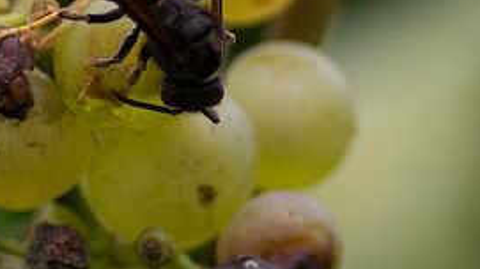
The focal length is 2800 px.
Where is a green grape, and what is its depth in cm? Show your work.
Location: (172, 176)
Endpoints: (87, 199), (255, 153)
Size in pixels = √((255 - 87)² + (199 - 153)²) = 174 px
Physical size ≈ 1.4 cm
Distance = focal length · physical size / size in pixels = 2800 · 1.4 / 174 = 22.5 cm
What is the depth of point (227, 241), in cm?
22.7
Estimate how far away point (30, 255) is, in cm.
21.6
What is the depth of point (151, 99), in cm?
22.0
